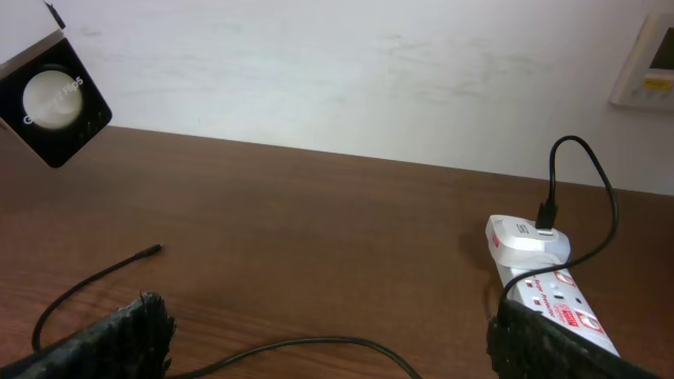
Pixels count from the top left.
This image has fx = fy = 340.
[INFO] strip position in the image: (563, 306)
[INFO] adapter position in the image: (527, 237)
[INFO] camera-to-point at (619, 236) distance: 463 millimeters
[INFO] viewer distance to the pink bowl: Not in the image
